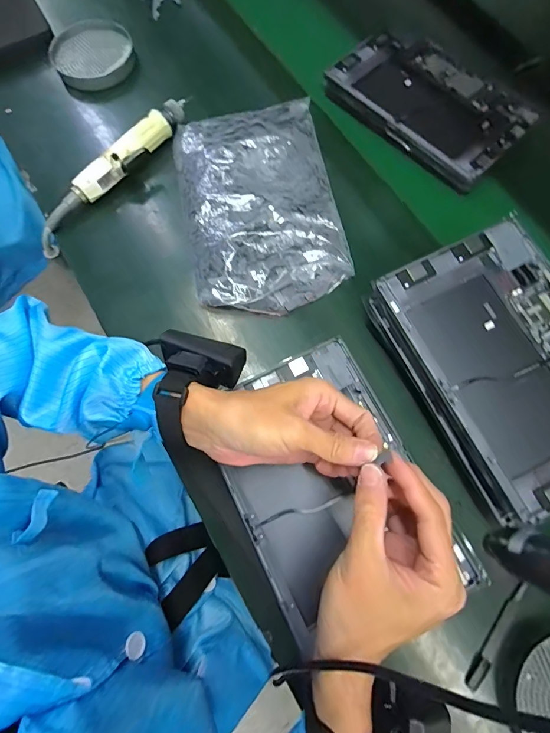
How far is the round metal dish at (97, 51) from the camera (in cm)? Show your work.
Opposite edges: (49, 56), (136, 56)
Physical size parallel to the image plane: about 12.5 cm
Size in pixels = 136 - 49 = 87 px
Focal length: about 370 px
Depth = focal length * physical size / size in pixels = 370 * 12.5 / 87 = 53.2 cm
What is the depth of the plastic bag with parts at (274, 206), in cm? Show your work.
Opposite edges: (237, 112), (281, 316)
Physical size parallel to the image plane: about 25.5 cm
Size in pixels = sqrt((281 - 237)^2 + (316 - 112)^2) = 209 px
Depth = focal length * physical size / size in pixels = 370 * 25.5 / 209 = 45.1 cm
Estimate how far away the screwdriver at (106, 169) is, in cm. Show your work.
Opposite edges: (188, 98), (43, 250)
Physical size parallel to the image plane: about 26.5 cm
Size in pixels = sqrt((188 - 43)^2 + (250 - 98)^2) = 210 px
Depth = focal length * physical size / size in pixels = 370 * 26.5 / 210 = 46.7 cm
